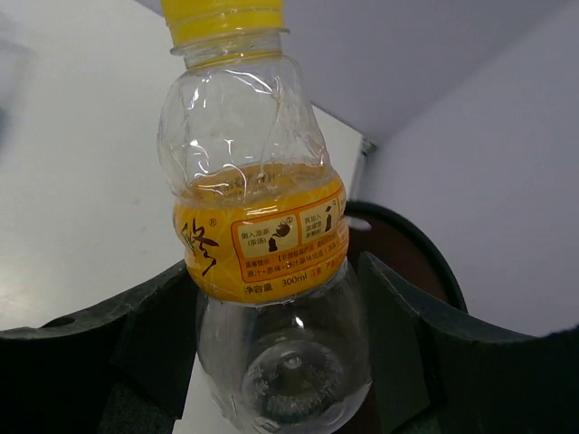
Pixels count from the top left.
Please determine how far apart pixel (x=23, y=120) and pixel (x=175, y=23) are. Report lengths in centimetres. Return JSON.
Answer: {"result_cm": 44}
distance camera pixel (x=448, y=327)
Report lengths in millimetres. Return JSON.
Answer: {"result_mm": 71}
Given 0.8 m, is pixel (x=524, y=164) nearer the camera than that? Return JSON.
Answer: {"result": true}
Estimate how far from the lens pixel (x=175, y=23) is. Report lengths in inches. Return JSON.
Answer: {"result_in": 4}
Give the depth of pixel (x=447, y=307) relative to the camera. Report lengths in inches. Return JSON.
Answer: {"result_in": 3}
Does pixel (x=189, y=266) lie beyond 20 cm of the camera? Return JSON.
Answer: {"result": false}
